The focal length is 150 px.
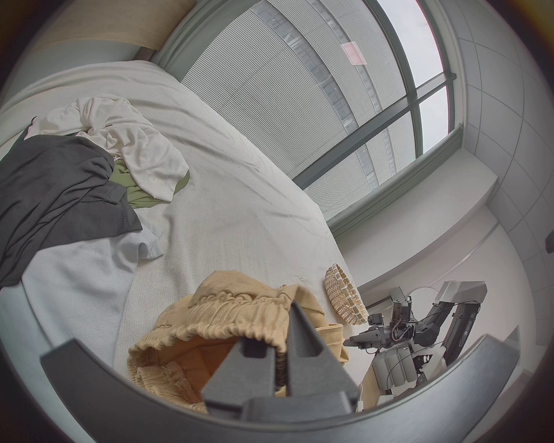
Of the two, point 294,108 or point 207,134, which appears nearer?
point 207,134

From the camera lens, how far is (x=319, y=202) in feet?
5.543

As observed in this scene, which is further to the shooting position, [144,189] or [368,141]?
[368,141]

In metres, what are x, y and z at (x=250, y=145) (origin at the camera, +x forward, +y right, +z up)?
(0.964, -0.175, 0.532)

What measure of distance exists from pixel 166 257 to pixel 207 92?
1.168m

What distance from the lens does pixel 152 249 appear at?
0.564 feet

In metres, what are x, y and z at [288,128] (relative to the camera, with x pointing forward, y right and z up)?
(1.131, 0.106, 0.780)

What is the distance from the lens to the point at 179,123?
391 mm

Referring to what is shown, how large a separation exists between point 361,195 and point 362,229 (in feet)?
1.645

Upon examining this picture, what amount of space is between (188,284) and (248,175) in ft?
1.614

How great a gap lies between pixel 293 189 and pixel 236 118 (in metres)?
0.710

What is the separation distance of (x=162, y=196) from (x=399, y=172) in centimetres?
220.4

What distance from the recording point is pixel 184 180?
30.2 centimetres

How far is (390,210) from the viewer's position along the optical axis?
1.732 meters

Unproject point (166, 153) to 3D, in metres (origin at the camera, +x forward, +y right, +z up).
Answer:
(0.253, -0.228, 0.142)

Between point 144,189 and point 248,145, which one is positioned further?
point 248,145

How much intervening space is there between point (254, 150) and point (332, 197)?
3.554ft

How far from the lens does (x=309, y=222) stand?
3.085 ft

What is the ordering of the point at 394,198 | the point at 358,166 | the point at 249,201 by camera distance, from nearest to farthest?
the point at 249,201 < the point at 358,166 < the point at 394,198

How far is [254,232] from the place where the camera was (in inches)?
16.26

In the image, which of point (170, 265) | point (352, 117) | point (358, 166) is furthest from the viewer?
point (358, 166)

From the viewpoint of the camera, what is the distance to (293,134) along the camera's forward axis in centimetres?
117.8

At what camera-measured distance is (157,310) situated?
0.143m
